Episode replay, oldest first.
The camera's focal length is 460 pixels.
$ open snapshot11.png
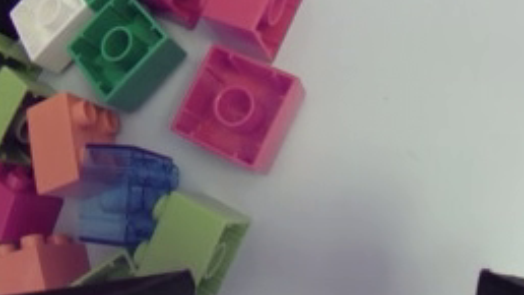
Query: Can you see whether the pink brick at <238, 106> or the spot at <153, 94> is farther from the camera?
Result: The more distant is the spot at <153, 94>.
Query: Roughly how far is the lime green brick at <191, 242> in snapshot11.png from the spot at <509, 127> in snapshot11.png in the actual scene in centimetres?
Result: ~11.2 centimetres
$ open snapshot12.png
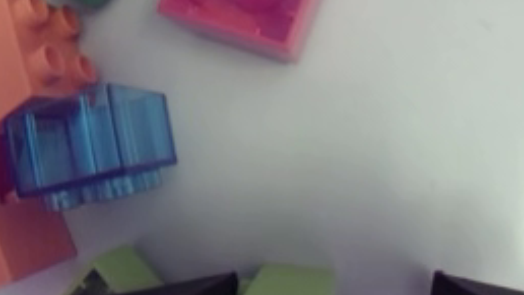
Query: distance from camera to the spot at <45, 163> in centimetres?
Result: That's 9.5 centimetres.
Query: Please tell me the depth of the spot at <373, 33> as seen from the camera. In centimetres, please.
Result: Looks like 11.1 centimetres.
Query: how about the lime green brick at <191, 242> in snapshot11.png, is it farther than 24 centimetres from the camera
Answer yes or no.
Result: No
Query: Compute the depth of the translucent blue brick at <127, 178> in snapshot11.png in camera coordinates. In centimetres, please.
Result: About 14.0 centimetres from the camera.
